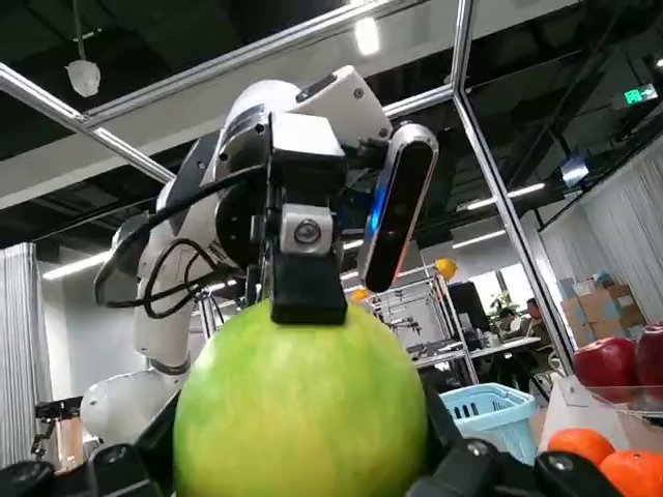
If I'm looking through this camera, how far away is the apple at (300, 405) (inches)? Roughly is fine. 4 inches
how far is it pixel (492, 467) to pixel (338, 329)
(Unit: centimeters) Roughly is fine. 5 centimeters
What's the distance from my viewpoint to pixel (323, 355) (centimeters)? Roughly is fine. 11 centimeters
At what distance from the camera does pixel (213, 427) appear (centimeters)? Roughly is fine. 10 centimeters
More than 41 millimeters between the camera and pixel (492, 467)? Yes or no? yes
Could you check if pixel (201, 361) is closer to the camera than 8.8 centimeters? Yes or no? no
